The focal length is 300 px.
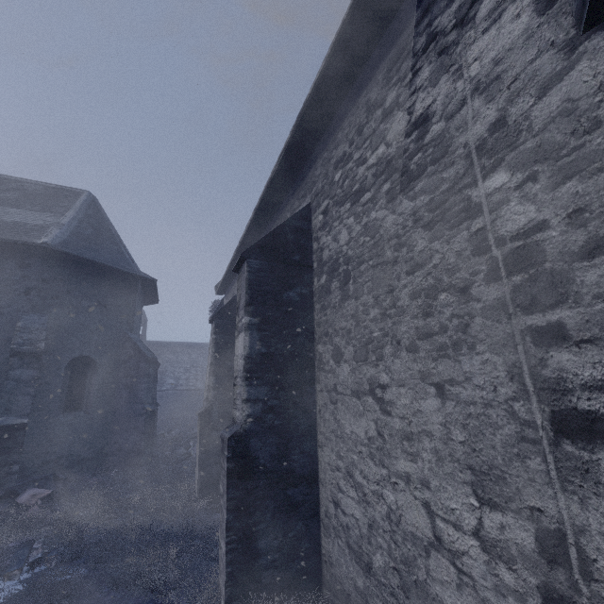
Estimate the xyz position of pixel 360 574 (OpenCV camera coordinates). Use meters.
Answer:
(0.61, 2.83, 3.13)

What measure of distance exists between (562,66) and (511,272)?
48.9 inches

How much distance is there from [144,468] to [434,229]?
11974 mm

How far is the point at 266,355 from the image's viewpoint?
4.28m

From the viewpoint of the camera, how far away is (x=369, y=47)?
3.71 metres

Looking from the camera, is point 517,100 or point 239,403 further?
point 239,403

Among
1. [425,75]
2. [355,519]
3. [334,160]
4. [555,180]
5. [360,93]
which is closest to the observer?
[555,180]

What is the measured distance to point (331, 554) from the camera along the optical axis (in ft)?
12.1

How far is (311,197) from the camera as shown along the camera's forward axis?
518 centimetres

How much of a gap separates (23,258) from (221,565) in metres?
10.6

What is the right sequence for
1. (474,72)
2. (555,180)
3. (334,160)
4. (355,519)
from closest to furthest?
1. (555,180)
2. (474,72)
3. (355,519)
4. (334,160)

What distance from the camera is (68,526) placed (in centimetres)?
583

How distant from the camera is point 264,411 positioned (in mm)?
4082

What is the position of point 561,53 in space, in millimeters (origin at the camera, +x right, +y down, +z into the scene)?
(1562, -1500, 1821)

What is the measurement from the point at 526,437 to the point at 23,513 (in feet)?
30.5

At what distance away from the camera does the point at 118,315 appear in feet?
37.9

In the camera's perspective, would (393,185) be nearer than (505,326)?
No

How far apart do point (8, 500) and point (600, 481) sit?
10724mm

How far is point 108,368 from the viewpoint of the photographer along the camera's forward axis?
35.9ft

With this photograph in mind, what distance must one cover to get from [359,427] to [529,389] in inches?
76.2

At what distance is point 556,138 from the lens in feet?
5.93

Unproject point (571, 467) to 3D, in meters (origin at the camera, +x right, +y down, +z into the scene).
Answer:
(1.43, 0.88, 1.61)

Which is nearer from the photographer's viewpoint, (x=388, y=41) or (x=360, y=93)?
(x=388, y=41)
